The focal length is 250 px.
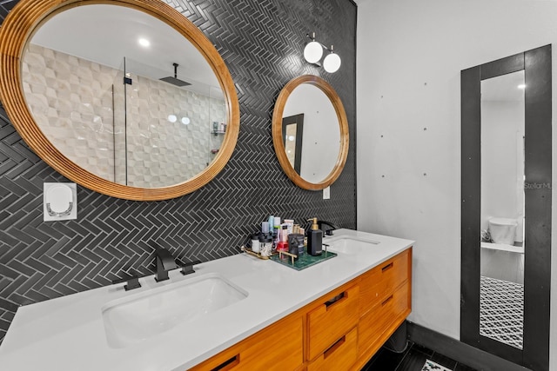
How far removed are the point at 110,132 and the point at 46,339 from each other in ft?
2.46

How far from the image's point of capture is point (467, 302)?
180 cm

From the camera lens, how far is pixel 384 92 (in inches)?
88.7

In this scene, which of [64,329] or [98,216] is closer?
[64,329]

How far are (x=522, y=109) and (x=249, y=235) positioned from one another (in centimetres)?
191

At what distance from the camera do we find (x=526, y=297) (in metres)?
1.57

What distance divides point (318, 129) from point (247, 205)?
94 cm

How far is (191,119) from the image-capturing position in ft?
4.26

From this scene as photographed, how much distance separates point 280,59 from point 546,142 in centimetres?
175

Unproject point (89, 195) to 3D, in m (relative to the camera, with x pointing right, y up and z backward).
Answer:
(-0.78, -0.04, -1.02)

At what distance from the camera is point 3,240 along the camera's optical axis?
2.83 ft

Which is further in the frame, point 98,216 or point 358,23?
point 358,23

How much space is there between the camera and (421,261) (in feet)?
6.71

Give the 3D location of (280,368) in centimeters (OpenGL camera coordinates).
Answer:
(1, -66, -89)

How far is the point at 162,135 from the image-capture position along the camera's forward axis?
3.93ft

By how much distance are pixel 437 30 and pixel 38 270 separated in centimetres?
284

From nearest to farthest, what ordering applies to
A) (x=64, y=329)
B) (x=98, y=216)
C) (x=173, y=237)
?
(x=64, y=329) → (x=98, y=216) → (x=173, y=237)

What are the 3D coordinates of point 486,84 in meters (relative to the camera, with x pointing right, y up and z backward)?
(1.44, 0.70, -1.70)

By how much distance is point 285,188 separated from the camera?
180 centimetres

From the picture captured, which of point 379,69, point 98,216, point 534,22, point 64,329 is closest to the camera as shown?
point 64,329

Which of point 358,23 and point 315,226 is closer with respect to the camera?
point 315,226

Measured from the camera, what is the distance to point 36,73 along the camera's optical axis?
2.96ft

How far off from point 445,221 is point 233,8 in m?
2.11
